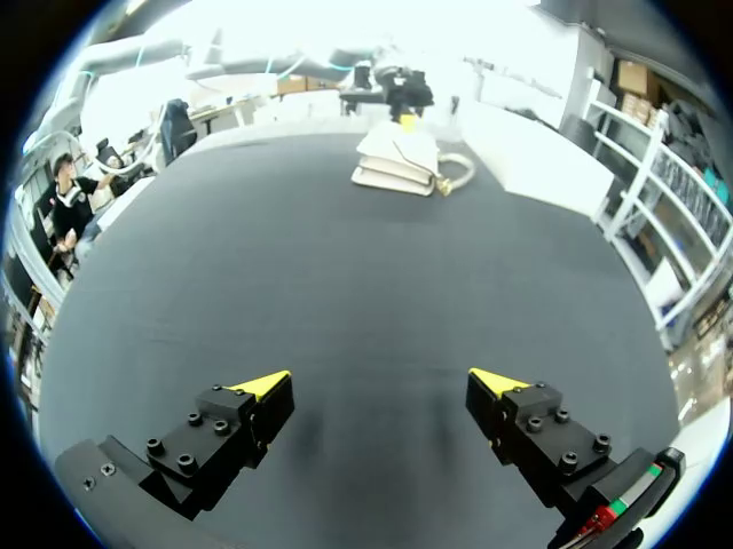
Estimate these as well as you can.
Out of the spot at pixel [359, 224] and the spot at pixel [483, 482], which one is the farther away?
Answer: spot at pixel [359, 224]
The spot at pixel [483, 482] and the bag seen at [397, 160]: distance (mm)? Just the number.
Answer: 418
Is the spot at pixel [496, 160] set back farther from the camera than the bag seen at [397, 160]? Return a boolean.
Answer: true
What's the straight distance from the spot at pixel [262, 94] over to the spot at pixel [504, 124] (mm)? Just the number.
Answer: 2498
